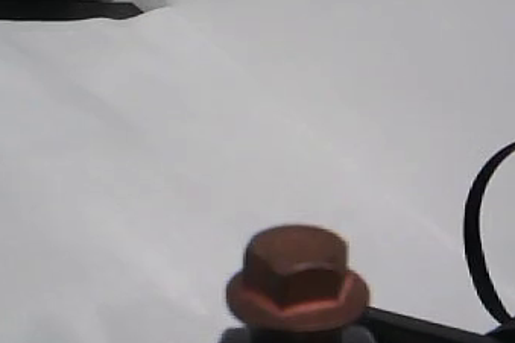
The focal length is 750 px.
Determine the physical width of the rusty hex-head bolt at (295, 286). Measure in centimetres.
1.8 cm.
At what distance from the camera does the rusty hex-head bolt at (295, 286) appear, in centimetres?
9.7 cm.
